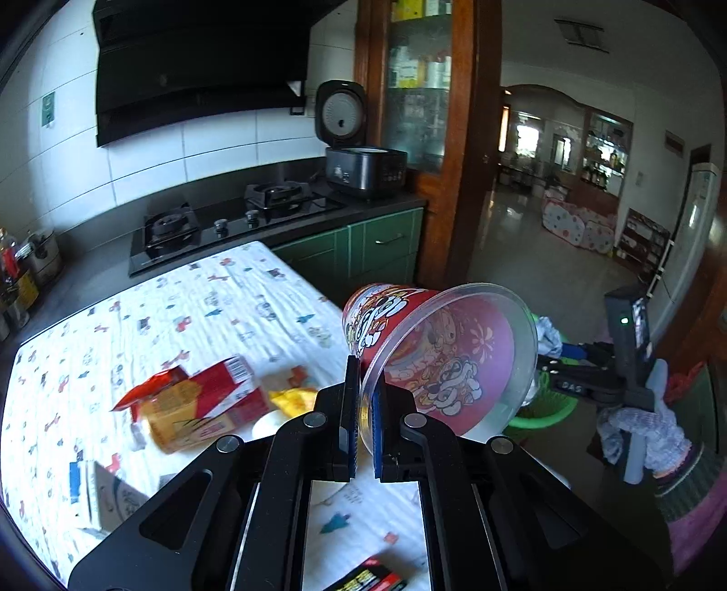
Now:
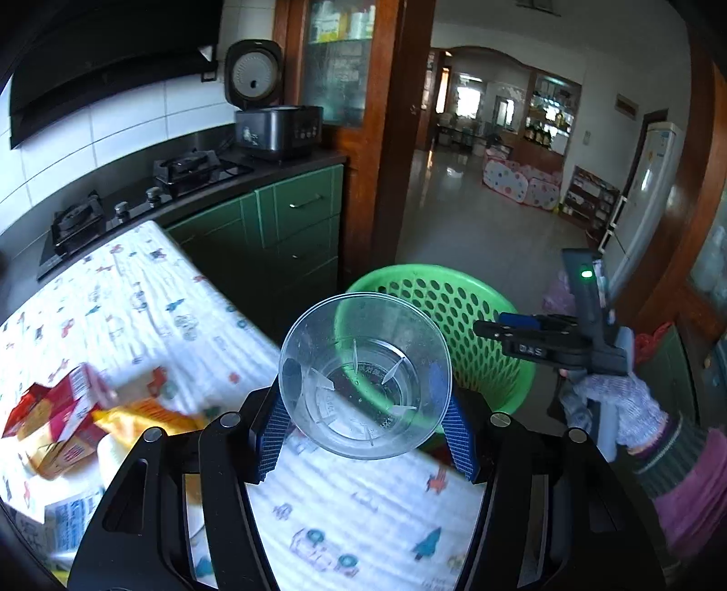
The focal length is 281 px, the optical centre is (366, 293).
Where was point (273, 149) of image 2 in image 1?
[363, 188]
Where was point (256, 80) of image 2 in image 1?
[343, 119]
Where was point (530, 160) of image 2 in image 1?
[587, 202]
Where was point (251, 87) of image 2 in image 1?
[339, 126]
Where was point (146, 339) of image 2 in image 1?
[281, 343]
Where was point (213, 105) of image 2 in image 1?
[301, 138]
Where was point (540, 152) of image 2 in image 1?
[596, 193]
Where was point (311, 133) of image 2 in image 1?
[396, 177]
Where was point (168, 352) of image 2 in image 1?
[306, 355]
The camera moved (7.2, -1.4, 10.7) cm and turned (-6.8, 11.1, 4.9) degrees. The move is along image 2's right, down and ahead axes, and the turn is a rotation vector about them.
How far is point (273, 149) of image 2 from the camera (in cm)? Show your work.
Same point in image 1: (363, 188)
Lens distortion: too large to triangulate
Depth ≈ 79.0 cm
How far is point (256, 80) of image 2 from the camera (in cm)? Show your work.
Same point in image 1: (343, 119)
Lens distortion: too large to triangulate
Depth ≈ 78.8 cm
